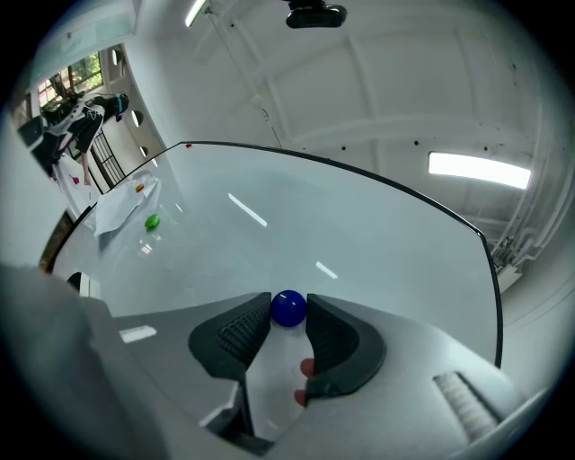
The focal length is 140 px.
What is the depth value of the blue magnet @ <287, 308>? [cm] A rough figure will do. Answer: Approximately 10 centimetres
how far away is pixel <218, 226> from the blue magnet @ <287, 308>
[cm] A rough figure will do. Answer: Approximately 13 centimetres
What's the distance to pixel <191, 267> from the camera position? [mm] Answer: Approximately 128 millimetres
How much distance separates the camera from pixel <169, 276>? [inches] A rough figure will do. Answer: Approximately 5 inches
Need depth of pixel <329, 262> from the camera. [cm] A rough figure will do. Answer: Approximately 13 centimetres
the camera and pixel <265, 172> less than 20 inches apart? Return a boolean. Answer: True
